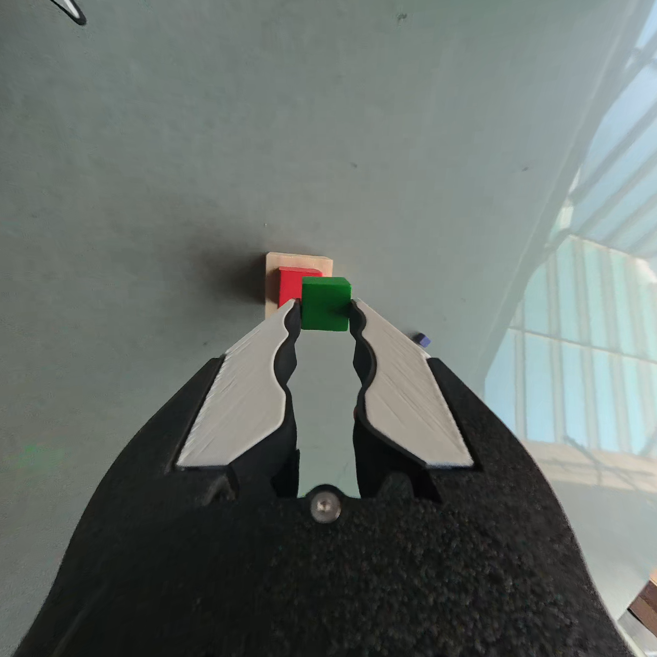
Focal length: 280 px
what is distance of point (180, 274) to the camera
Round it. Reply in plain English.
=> Relative to the camera, point (180, 274) sits at a depth of 0.25 meters.
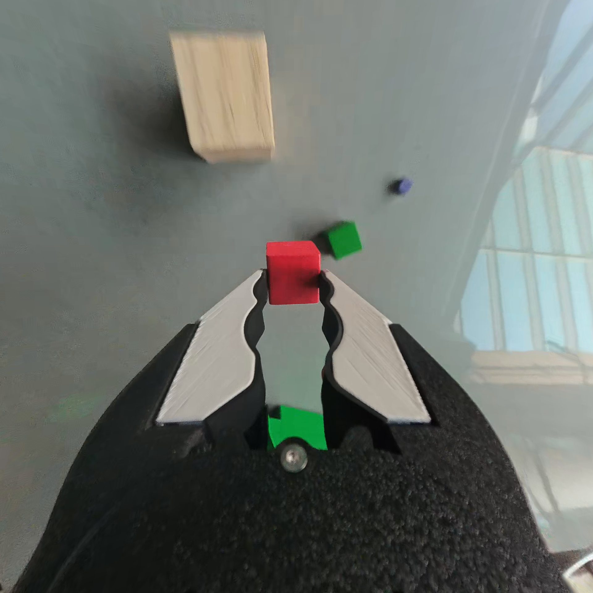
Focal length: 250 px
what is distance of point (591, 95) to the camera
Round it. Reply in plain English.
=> Relative to the camera, point (591, 95) sits at a depth of 0.22 meters.
